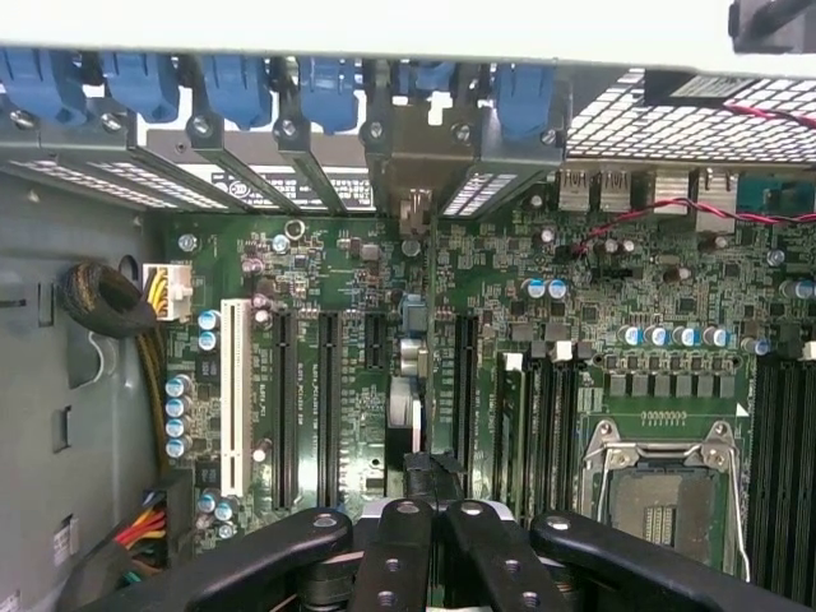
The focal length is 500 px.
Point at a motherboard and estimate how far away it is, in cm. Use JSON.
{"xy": [579, 364], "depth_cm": 21.7}
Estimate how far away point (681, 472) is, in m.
0.23
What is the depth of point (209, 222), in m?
0.22
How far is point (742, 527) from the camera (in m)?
0.24
